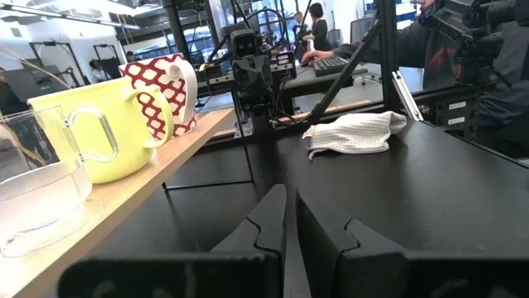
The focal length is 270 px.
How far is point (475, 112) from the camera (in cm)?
75.1
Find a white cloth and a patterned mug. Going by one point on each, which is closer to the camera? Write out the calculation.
White cloth: at (357, 133), depth ≈ 55.6 cm
Patterned mug: at (166, 71), depth ≈ 33.8 cm
Compare the depths: 33.8 < 55.6
Closer to the camera: patterned mug
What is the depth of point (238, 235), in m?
0.07
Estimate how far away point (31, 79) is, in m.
3.86
